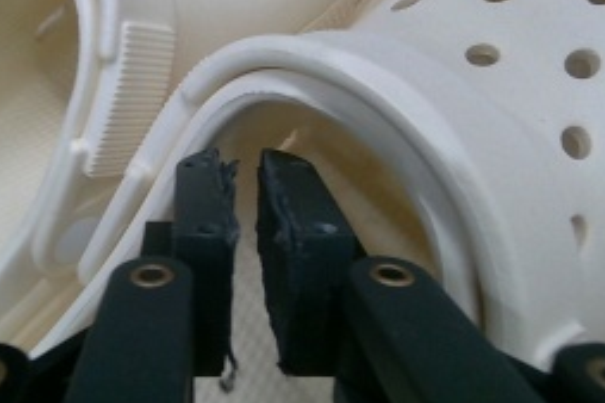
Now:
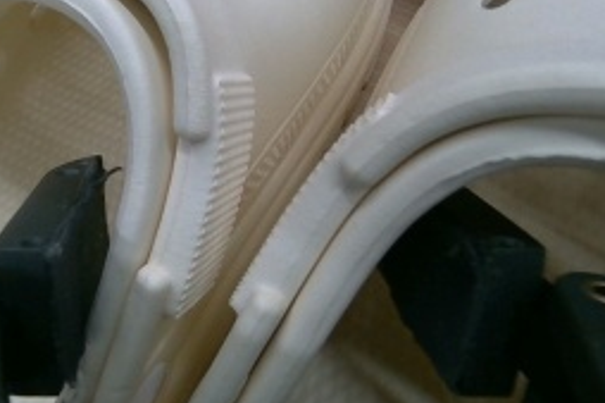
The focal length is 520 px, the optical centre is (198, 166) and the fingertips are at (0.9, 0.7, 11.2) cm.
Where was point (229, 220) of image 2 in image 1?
[146, 124]
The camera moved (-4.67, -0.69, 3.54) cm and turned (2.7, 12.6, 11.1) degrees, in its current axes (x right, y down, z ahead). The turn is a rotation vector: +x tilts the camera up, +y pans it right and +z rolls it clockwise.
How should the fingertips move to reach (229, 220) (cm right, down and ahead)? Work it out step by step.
In image 1: (146, 124)
Lens distortion: small
With the camera's turn undone = (146, 124) rotated by (-2.7, -12.6, -11.1) degrees = (22, 170)
Disparity in x = 22 - 229 = -207 px
Pixels from centre = 22 - 198 = -176 px
Depth = (focal length * move right - pixels from centre * move ahead) / disparity = (520 * (-4.67) - (-176) * 3.54) / (-207) = (-2428.4 - (-623.04)) / (-207) = -1805.36 / (-207) = 8.7 cm
Right of the camera = (x - centre x) * depth / focal length = (229 - 198) * 8.7 / 520 = 0.5 cm
Down from the camera = (y - centre y) * depth / focal length = (220 - 166) * 8.7 / 520 = 0.9 cm
From the fingertips = (right, down, depth) - fingertips = (0.5, 0.9, 8.7) - (0.9, 0.7, 11.2) = (-0.4, 0.2, -2.5) cm
If I closed now, would that point be between the fingertips? yes
